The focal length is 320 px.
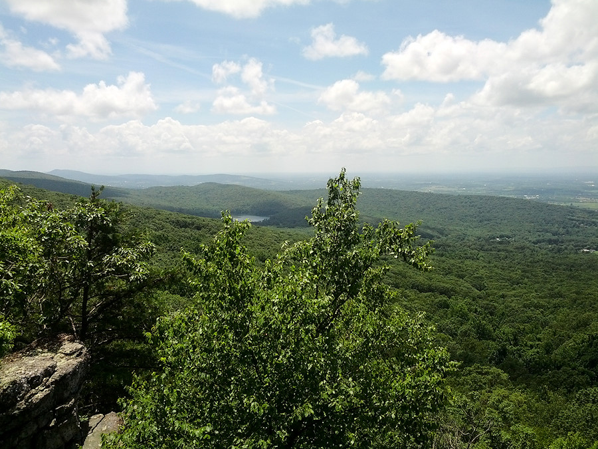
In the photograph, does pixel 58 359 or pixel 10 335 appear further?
pixel 58 359

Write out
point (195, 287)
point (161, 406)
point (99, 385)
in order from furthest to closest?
point (99, 385) → point (195, 287) → point (161, 406)

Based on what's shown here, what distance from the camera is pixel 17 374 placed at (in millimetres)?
10227

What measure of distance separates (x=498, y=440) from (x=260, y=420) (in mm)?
39189

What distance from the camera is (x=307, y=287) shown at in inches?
391

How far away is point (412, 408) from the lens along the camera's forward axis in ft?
29.7

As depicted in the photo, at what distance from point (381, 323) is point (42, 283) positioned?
43.7 feet

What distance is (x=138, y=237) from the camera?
17109 mm

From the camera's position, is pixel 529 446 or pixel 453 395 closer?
pixel 453 395

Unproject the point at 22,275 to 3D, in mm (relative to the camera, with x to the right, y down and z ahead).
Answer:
(-10466, 1940, 12164)

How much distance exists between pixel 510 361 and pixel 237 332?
90.7 meters

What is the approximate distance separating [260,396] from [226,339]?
1.77 m

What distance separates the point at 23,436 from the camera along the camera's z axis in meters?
10.1

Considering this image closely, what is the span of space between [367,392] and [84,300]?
12775mm

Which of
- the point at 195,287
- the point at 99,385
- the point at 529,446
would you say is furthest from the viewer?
the point at 529,446

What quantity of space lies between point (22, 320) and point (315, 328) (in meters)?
12.6

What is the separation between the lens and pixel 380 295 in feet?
36.6

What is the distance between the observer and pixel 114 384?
50.4ft

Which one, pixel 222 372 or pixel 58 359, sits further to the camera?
pixel 58 359

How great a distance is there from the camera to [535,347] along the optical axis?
7969cm

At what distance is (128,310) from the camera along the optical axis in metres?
16.5

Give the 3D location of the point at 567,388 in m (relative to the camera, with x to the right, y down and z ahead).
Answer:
(54.05, 33.09, 64.69)

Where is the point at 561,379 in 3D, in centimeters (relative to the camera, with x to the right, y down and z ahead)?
(5473, 3233, 6700)
